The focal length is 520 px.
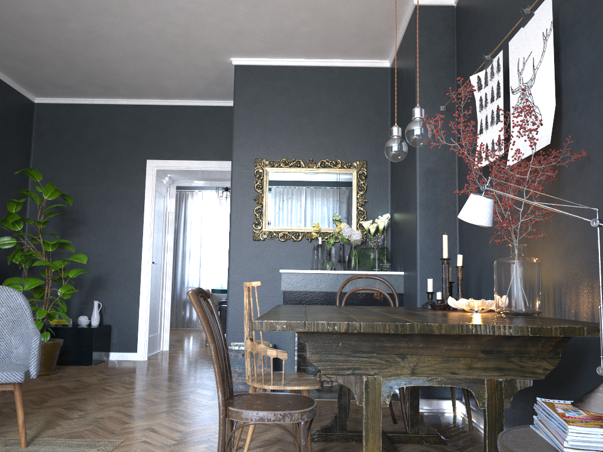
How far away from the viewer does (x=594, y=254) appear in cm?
198

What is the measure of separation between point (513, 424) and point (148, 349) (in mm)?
4514

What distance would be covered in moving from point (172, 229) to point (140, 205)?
3.16 feet

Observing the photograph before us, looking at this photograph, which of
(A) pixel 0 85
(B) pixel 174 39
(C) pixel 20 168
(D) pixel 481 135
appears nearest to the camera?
(D) pixel 481 135

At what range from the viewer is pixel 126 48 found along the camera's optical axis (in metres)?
4.82

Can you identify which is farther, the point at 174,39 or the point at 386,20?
the point at 174,39

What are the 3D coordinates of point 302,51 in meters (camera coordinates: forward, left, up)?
(4.82, -0.01, 1.69)

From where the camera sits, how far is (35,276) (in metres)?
5.93

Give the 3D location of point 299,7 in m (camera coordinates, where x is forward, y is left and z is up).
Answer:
(4.07, 0.02, 1.77)

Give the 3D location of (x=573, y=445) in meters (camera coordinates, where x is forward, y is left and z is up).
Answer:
(1.16, -0.61, -0.47)

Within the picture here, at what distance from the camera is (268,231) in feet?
15.8

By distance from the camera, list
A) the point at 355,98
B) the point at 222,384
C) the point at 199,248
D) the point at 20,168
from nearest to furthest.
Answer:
the point at 222,384 < the point at 355,98 < the point at 20,168 < the point at 199,248

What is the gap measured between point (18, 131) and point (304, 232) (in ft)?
11.5

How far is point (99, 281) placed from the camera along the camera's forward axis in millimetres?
5930

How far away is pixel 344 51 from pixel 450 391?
3.08 metres

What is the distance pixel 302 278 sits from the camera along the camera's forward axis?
419 cm

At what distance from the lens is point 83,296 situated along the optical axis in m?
5.91

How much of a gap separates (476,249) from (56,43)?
13.3 feet

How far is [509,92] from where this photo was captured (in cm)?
284

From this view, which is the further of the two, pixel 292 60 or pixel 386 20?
pixel 292 60

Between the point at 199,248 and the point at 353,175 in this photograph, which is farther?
the point at 199,248

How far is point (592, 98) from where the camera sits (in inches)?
79.5

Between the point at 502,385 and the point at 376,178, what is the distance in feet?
11.1
